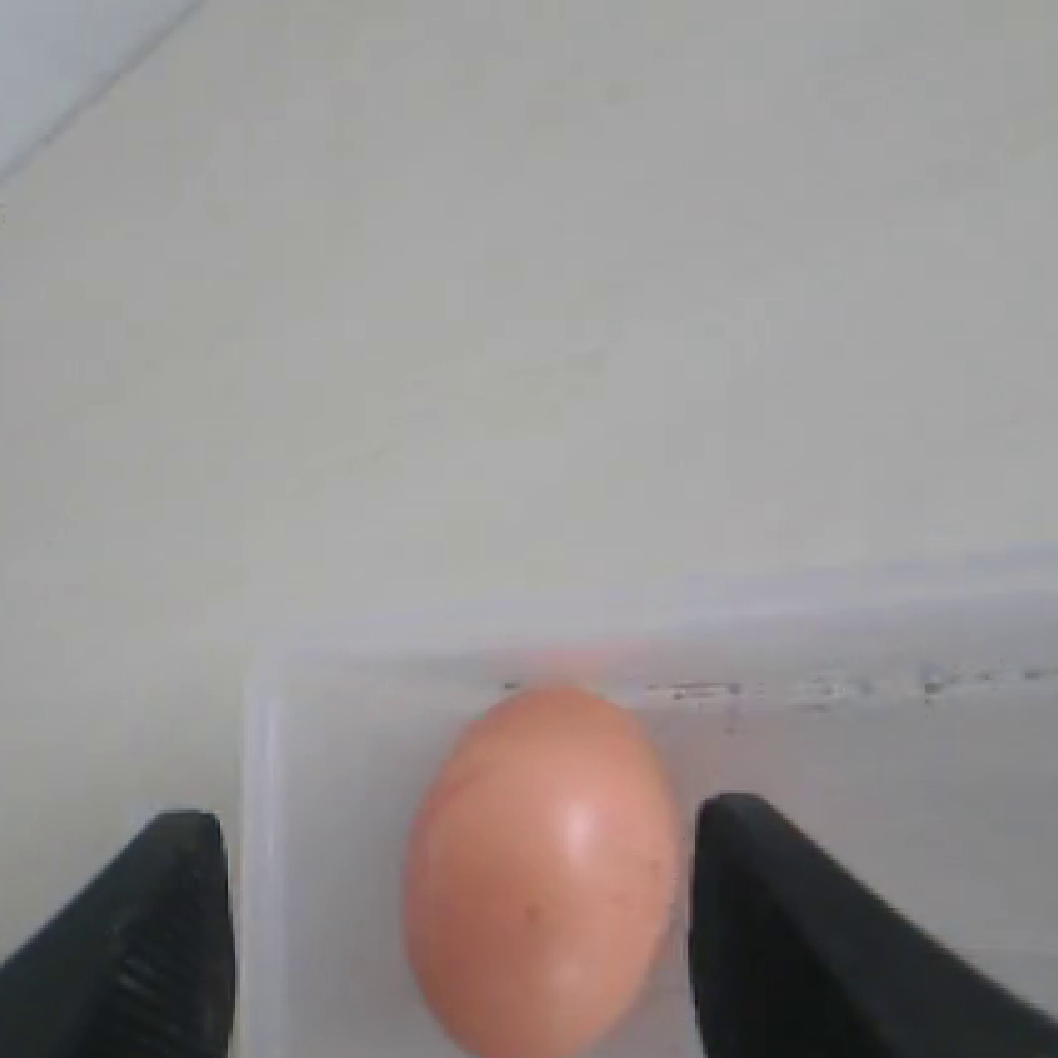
the egg width estimate = 1.8 inches
the egg depth (from camera) = 6.8 inches
